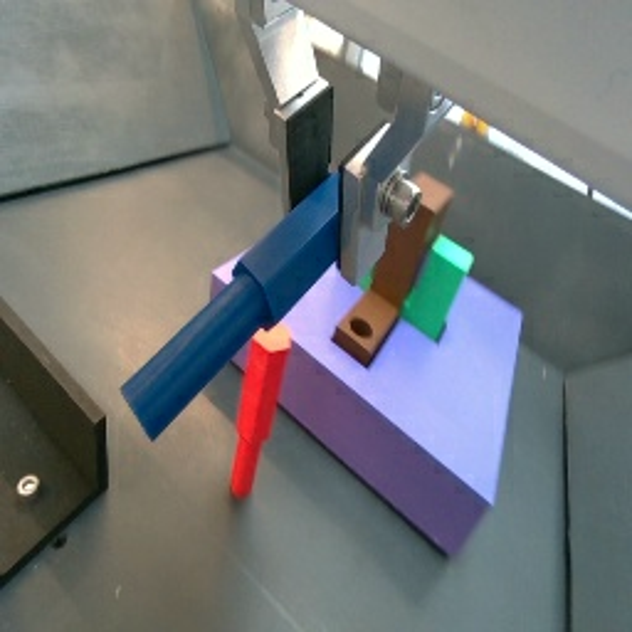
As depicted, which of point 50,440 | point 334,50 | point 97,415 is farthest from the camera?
point 334,50

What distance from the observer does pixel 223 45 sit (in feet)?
1.986

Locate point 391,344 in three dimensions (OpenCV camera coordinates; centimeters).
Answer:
(6.6, 1.7, 31.0)

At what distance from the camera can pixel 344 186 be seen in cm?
12.8

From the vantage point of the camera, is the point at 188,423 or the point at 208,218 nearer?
the point at 188,423

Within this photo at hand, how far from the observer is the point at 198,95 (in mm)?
582

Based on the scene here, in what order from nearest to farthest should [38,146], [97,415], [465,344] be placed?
[97,415]
[465,344]
[38,146]

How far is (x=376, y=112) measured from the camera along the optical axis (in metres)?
0.516

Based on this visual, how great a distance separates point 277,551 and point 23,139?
0.395 meters

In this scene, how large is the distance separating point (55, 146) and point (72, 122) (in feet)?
0.110

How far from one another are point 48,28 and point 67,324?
0.965ft

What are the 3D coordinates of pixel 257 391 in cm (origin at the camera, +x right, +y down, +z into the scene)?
(-2.7, 3.0, 20.5)

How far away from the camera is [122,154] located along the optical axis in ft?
1.536

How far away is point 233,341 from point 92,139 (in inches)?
16.55

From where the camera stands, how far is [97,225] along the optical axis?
392 millimetres

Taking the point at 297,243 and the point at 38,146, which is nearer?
the point at 297,243

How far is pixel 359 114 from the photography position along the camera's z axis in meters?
0.526

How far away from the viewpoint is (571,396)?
0.425m

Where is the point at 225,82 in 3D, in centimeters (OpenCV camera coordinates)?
(-13.3, -28.0, 61.4)

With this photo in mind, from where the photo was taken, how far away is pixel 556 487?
34.3 centimetres

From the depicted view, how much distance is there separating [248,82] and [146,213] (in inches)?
10.29

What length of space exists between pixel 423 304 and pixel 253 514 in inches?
7.33

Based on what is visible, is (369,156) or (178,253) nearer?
(369,156)
